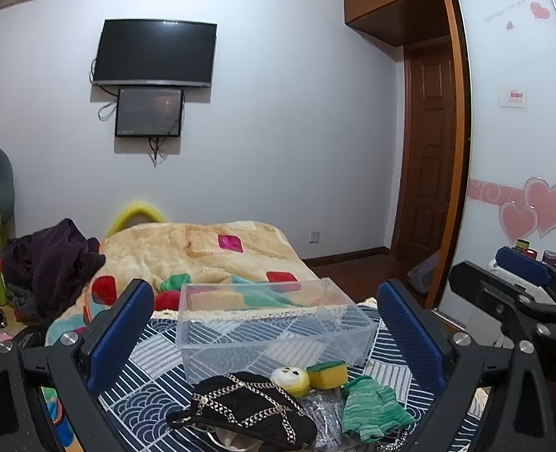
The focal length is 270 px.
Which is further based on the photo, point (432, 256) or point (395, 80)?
point (395, 80)

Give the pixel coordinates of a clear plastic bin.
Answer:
(275, 325)

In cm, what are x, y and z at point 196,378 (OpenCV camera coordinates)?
(-9.9, 19.3, 28.7)

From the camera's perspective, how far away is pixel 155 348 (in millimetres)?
338

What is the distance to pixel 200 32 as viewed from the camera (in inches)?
50.12

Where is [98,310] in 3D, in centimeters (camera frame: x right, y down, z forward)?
(-46.6, 23.3, 56.7)

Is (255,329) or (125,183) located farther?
(125,183)

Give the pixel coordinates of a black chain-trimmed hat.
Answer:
(253, 412)

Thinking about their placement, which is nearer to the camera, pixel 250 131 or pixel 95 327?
pixel 95 327

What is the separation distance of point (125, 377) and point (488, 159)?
1.546 meters

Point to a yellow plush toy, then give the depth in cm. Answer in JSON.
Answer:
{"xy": [290, 380], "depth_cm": 27.7}

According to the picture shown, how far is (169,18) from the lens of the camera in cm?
120.7

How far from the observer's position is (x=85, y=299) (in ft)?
1.898

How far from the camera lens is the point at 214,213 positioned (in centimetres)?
171.8

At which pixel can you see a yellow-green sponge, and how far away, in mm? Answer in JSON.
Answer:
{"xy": [327, 373], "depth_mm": 266}

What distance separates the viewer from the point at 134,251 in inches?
30.51

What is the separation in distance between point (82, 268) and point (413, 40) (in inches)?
109.57

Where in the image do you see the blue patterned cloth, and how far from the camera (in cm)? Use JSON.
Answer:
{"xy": [161, 342], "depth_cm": 35.4}

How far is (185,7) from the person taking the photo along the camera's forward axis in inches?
48.13

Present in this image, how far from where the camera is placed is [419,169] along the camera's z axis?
2.076m

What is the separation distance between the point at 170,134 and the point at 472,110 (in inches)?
66.30

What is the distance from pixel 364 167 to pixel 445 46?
1.340 metres
